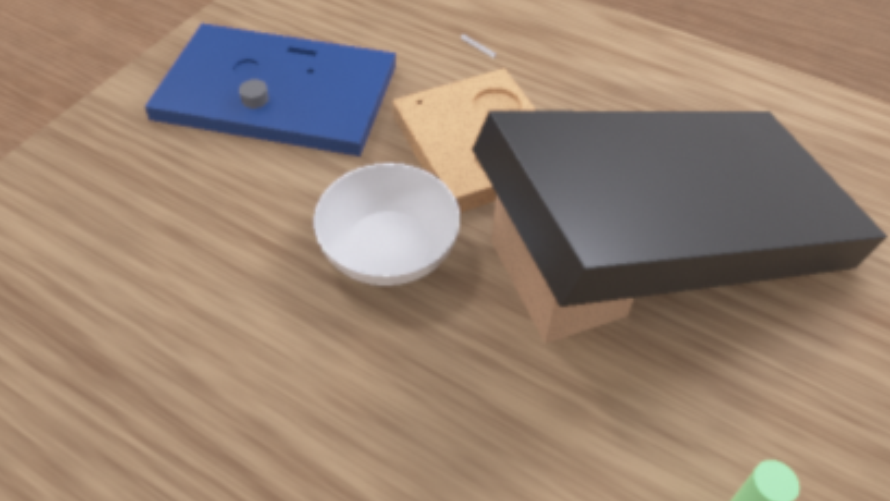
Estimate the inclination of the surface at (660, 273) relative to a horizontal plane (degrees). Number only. 90
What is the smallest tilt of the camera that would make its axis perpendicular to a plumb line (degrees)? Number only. 53
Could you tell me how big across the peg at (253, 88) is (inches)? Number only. 0.8
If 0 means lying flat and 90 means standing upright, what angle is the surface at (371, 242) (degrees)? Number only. 0
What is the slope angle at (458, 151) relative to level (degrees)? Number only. 0
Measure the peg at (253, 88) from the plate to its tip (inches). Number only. 0.4
